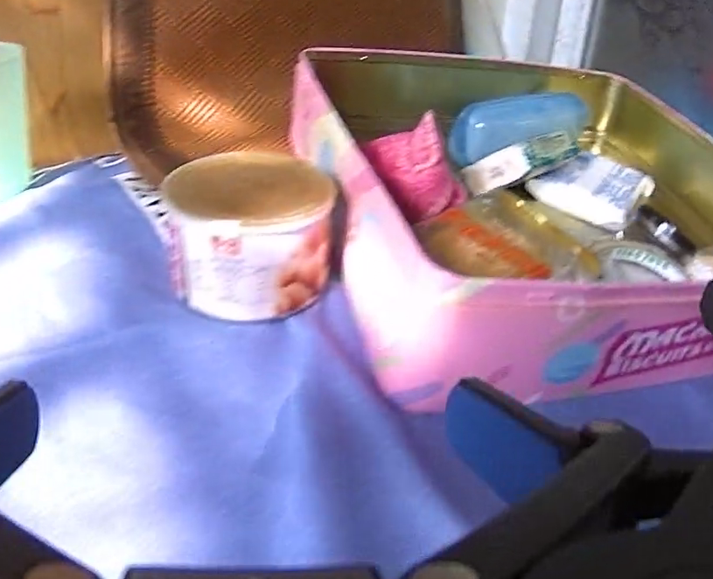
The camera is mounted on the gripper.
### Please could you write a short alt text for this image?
Open pink tin of small items next to a white tub on a blue-purple cloth.

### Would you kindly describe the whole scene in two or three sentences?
A blue-purple cloth lies under a white tub with a tan top and an open pink tin holding a blue case, a pink pouch and several small packets. A brown textured tray-like object is behind them, and part of a pale green object shows at the left edge. Bright patches of light fall on the cloth, and black gripper parts with blue pads reach in from the bottom.

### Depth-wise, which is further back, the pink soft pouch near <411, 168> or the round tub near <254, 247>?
The pink soft pouch is further.

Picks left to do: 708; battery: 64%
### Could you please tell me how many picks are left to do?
708 picks

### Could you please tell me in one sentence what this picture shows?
An open pink tin filled with small items sits beside a white tub on a blue-purple cloth, with parts of a black gripper in the foreground.

